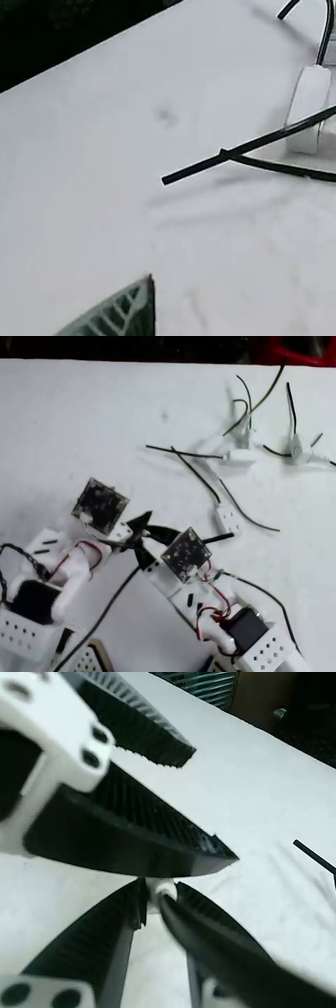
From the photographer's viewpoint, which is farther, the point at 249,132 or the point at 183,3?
the point at 183,3

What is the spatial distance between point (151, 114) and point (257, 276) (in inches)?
4.90

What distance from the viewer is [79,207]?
0.946 feet

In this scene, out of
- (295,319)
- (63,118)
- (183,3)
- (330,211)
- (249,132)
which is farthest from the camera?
(183,3)

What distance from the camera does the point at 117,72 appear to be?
34.5cm

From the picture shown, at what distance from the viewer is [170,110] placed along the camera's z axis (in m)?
0.316

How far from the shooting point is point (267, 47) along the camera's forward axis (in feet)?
1.087

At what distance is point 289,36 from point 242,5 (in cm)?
4.6

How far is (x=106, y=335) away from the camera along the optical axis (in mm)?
104

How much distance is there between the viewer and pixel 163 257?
26.0 centimetres

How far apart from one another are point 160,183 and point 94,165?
44mm

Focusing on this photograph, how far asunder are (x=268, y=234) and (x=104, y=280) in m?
0.088

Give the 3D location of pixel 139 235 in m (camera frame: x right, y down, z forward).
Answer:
(-0.016, 0.036, 0.270)

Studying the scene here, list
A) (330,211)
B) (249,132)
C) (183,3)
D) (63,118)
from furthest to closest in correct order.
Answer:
(183,3), (63,118), (249,132), (330,211)

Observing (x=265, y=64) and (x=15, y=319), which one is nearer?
(x=15, y=319)

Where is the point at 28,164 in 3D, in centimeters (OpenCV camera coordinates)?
(-8.6, -0.2, 31.5)

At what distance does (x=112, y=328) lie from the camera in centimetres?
10.6

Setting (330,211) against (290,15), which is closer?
(330,211)

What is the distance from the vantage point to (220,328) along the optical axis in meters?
0.234

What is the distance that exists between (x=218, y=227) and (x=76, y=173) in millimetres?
94

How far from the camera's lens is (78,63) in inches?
14.09

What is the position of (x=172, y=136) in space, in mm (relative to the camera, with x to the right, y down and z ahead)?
(3, -19, 303)

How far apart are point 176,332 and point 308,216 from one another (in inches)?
3.49
